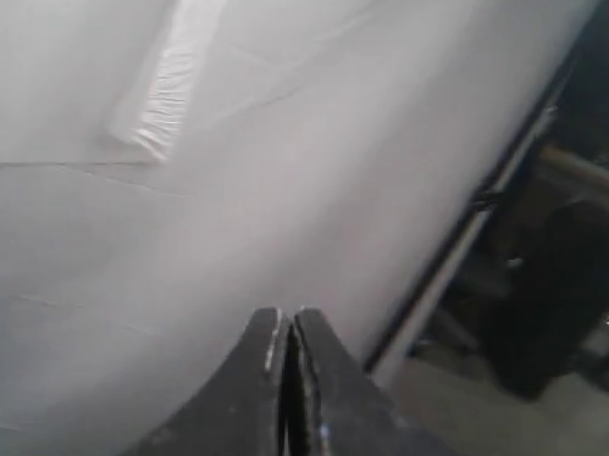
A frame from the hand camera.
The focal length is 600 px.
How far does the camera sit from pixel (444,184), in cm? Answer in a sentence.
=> The camera sees pixel (444,184) at a depth of 92.9 centimeters.
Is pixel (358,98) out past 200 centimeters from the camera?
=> no
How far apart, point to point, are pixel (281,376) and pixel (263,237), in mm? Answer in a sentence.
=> distance from pixel (281,376) to pixel (263,237) is roughly 760 millimeters
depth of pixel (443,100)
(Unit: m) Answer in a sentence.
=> Relative to the camera, pixel (443,100) sits at a depth of 0.895 meters.
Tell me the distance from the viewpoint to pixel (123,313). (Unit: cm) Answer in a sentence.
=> Along the camera's viewing axis, pixel (123,313) is 85.0 centimeters out.
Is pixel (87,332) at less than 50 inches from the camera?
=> yes
